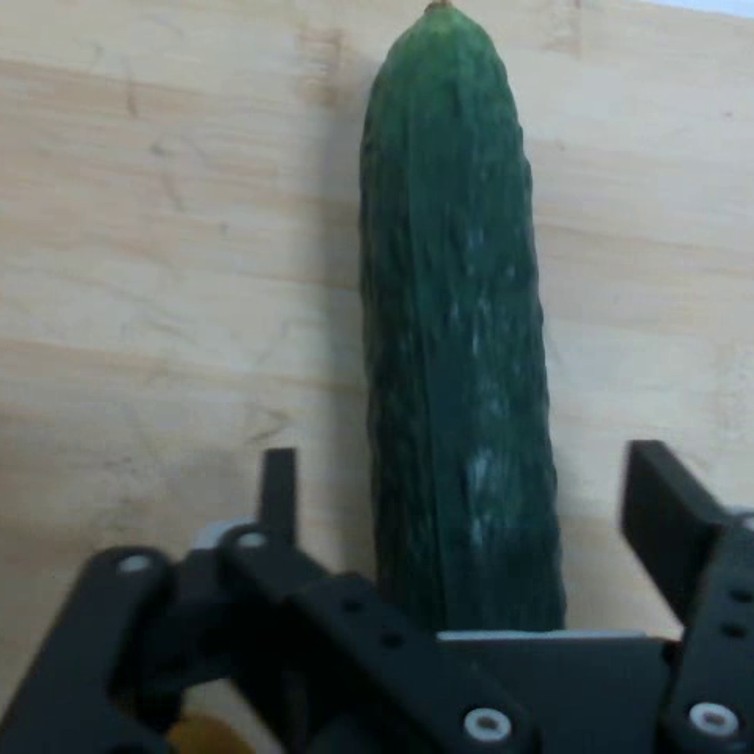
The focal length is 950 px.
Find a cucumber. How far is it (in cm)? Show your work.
Pixel: (465, 479)
Opposite edges: (365, 326), (540, 313)
Apparent size = √((540 − 365)² + (326 − 313)²) = 175 px
Real size ≈ 3.7 cm
Depth = focal length × real size ÷ apparent size = 950 × 3.7 ÷ 175 = 20.1 cm
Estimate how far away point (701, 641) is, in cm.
10.7
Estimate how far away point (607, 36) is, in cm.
26.4
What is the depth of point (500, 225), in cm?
20.0
